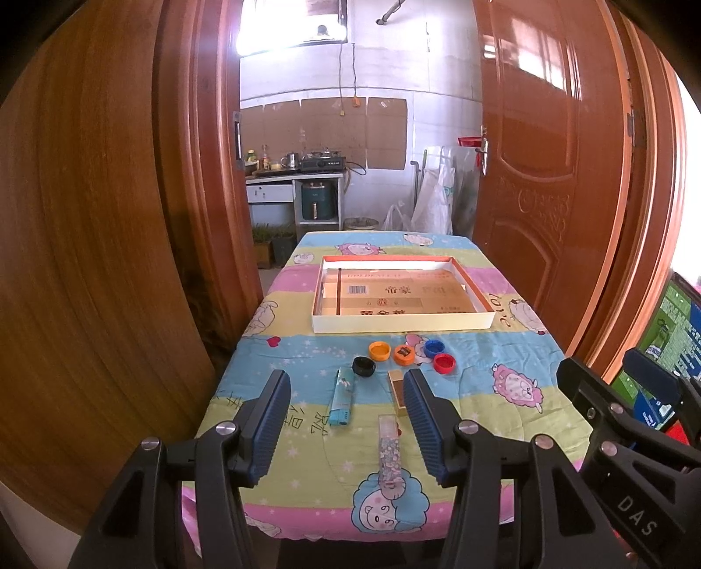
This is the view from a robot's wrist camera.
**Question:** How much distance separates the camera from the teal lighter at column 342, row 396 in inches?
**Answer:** 11.9

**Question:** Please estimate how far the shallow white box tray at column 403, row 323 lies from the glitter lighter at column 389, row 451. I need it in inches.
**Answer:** 8.4

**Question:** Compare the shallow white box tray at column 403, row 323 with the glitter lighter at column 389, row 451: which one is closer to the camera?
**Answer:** glitter lighter

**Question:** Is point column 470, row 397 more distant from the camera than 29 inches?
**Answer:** No.

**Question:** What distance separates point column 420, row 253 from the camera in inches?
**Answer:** 27.1

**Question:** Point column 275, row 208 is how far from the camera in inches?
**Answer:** 82.0

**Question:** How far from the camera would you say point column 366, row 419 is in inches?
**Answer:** 11.3

